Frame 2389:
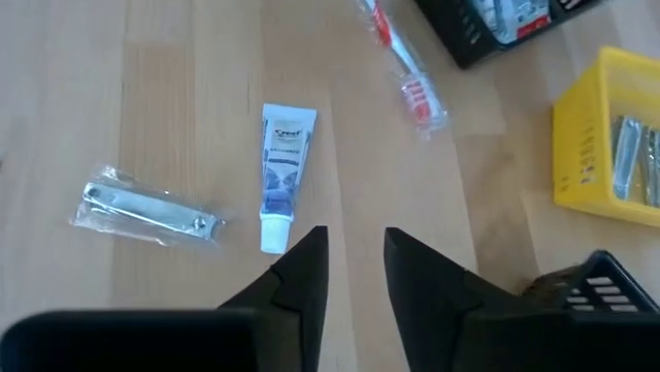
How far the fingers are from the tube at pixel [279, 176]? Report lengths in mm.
The tube at pixel [279, 176] is 108 mm away.
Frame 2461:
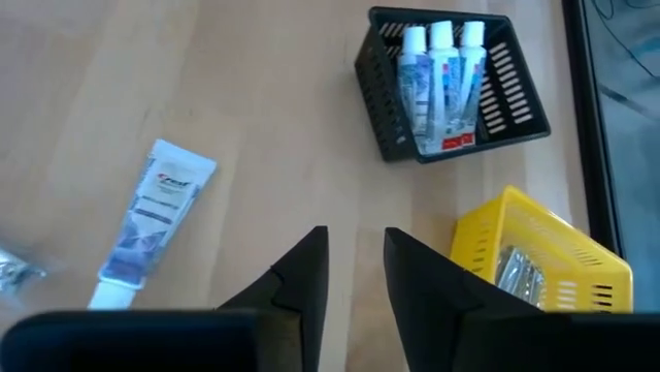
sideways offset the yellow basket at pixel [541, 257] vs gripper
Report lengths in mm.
Roughly 179 mm to the right.
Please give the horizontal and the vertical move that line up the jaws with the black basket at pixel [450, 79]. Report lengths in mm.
85 mm to the right and 41 mm up, roughly.
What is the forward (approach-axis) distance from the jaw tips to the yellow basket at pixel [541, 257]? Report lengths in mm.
Approx. 158 mm.
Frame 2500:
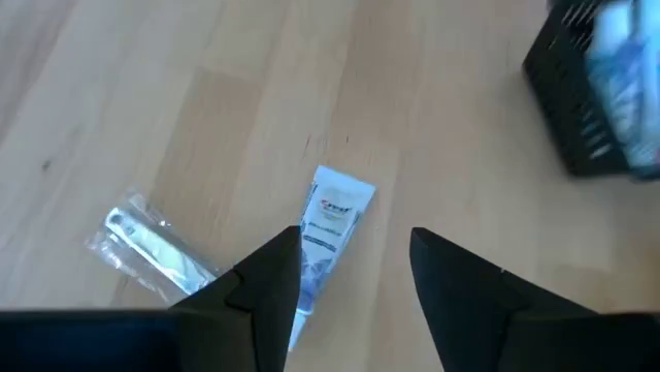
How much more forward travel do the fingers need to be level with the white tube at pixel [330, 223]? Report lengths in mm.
Around 71 mm to go.
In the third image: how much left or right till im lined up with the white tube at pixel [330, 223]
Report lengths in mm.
Something like 10 mm to the left.
